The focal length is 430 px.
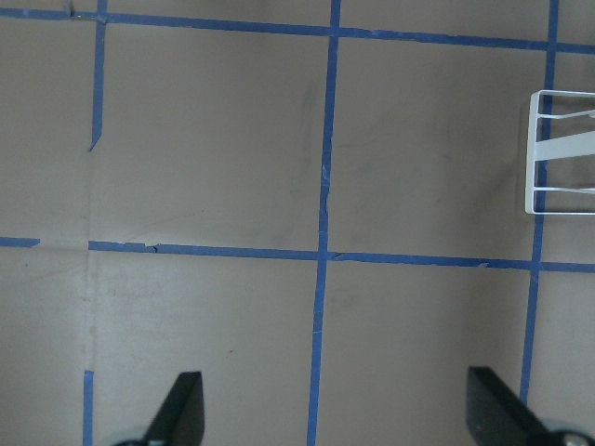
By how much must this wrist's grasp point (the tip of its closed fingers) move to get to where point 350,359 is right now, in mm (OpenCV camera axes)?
(44, 92, 316)

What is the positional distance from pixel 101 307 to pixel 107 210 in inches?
4.11

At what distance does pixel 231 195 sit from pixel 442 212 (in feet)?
0.755

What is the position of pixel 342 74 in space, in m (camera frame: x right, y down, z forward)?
(0.046, -0.158, 0.459)

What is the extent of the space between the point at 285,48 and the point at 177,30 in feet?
0.378

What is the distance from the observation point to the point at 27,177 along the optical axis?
0.455 meters

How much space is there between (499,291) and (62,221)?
1.571 ft

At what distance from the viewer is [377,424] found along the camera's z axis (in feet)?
1.579

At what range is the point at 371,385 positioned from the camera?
47.9 cm

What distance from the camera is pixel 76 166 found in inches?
17.95

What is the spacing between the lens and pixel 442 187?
469mm

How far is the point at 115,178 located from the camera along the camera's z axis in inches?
18.03

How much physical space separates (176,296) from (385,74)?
32.7 centimetres

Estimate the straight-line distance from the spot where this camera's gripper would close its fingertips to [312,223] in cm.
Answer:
31.2

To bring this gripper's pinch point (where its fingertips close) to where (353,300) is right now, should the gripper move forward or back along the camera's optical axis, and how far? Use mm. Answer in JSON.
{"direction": "forward", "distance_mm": 313}

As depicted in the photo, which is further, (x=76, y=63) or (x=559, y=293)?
(x=559, y=293)

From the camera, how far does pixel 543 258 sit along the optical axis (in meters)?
0.477

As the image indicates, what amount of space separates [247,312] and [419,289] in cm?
19.0

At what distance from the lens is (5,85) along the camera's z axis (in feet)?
1.473

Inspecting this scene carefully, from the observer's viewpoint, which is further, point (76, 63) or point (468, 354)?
point (468, 354)

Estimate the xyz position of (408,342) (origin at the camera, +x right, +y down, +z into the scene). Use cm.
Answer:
(12.0, 13.2, 47.7)

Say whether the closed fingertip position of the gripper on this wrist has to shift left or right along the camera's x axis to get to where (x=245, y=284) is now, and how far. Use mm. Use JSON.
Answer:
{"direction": "left", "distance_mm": 70}

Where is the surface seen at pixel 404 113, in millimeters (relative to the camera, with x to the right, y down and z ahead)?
(113, -117, 464)

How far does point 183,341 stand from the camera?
0.470m
